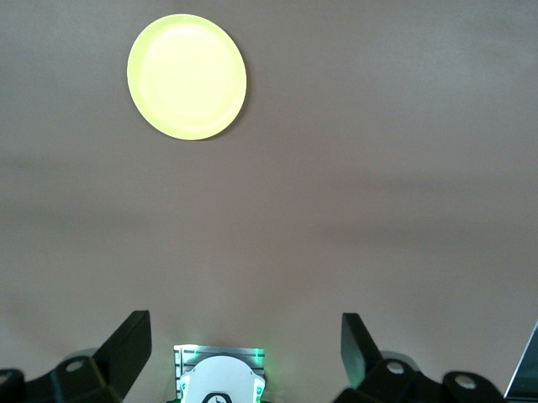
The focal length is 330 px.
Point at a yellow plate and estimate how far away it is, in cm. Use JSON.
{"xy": [186, 66], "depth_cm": 51.4}
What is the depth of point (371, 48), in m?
0.510
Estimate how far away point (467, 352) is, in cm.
70.5
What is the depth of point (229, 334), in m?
0.685
